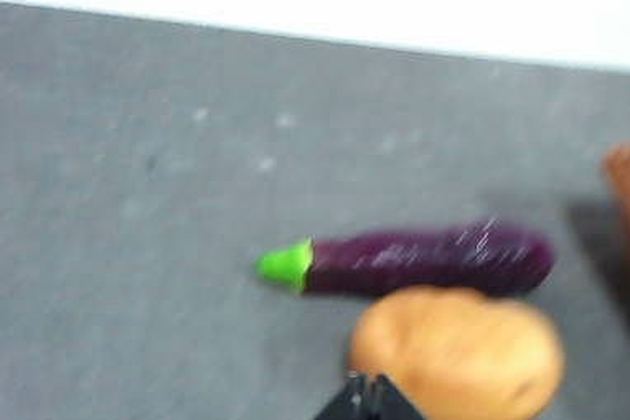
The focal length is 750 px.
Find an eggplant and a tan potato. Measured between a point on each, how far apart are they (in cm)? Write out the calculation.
Eggplant: at (493, 256), depth ≈ 41.4 cm
Tan potato: at (479, 361), depth ≈ 31.0 cm
Difference across the image ≈ 4.9 cm
Depth difference = 41.4 − 31.0 = 10.4 cm
Distance = √(difference across the image² + depth difference²) = √(4.9² + 10.4²) = 11.5 cm
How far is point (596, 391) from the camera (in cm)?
38.7
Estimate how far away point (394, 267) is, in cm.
40.3
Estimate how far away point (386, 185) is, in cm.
52.9
